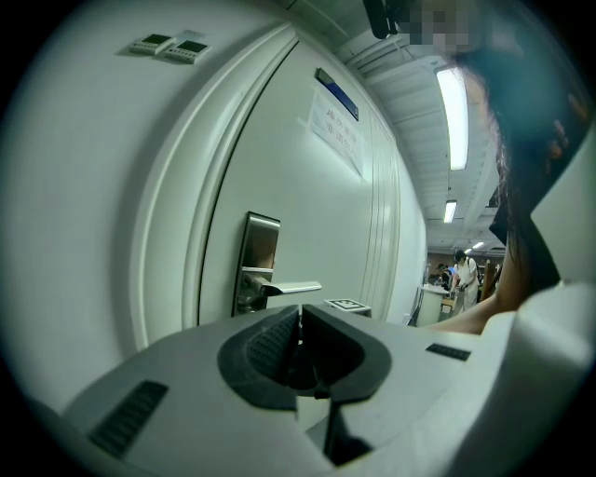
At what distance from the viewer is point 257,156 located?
262 millimetres

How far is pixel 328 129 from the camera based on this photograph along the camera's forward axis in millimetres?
402

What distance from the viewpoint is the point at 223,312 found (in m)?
0.222

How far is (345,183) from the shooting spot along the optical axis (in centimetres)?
45.3

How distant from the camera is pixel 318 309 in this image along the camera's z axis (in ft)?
0.305

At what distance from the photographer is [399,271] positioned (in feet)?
3.014

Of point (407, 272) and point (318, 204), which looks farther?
point (407, 272)

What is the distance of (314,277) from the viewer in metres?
0.368

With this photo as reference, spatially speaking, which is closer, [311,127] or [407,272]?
[311,127]

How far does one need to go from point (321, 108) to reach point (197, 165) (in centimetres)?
46.1

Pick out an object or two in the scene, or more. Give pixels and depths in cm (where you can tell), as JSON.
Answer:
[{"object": "corridor", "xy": [442, 238]}, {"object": "lock plate", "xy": [259, 261], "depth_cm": 26.0}, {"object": "printed notice", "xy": [334, 129], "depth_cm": 42.3}]

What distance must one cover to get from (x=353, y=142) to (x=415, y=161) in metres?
1.931

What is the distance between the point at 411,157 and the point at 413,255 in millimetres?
1362

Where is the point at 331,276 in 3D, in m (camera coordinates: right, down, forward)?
(0.103, 0.116, 0.416)

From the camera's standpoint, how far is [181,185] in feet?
0.563

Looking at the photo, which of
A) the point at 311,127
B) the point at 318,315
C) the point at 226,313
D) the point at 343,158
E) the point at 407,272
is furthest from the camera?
the point at 407,272

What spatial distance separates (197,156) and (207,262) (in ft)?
0.587

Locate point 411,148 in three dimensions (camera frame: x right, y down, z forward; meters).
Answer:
(1.480, -1.181, 1.362)
